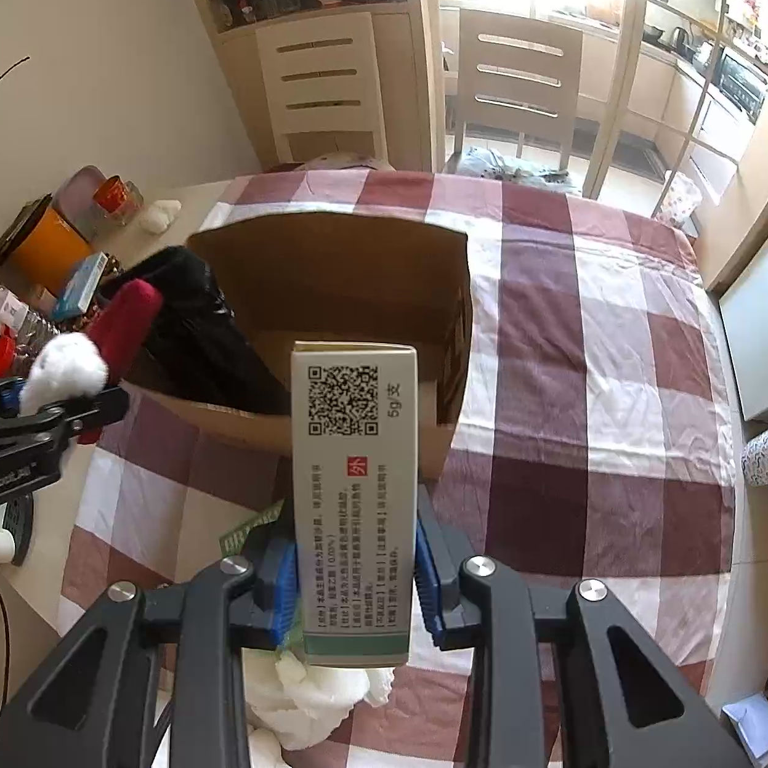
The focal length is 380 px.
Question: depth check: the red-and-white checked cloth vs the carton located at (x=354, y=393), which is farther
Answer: I'd go with the red-and-white checked cloth.

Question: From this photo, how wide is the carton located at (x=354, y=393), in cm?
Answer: It measures about 3.0 cm.

